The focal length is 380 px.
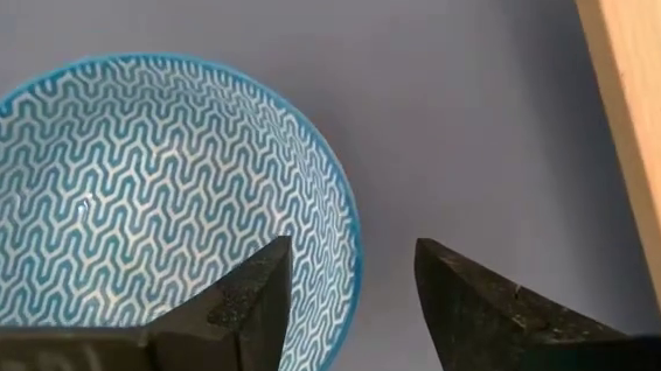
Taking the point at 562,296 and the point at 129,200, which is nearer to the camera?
the point at 129,200

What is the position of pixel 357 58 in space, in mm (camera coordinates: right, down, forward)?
(12, -56, 168)

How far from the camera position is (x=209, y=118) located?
0.12m

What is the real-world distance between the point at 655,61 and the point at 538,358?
113 mm

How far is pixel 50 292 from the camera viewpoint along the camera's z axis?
0.11 m

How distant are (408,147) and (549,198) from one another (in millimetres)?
63

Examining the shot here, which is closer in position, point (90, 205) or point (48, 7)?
point (90, 205)

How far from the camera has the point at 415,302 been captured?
0.17 metres

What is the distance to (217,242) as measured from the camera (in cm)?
12.3

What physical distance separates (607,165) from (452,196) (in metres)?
0.06

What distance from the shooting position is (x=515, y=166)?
163 mm

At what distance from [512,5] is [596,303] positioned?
0.13 metres

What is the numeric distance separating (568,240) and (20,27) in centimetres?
27.8

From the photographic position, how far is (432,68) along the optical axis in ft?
0.54

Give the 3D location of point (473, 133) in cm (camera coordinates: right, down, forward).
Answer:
(6.1, -2.2, 16.4)

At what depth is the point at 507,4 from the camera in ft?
0.52

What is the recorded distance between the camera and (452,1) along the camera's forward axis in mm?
162

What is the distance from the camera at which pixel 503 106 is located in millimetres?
162

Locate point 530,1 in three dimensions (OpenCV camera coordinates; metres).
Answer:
(0.083, -0.076, 0.158)

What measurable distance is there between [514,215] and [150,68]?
0.493ft

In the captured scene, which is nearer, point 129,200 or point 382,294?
point 129,200
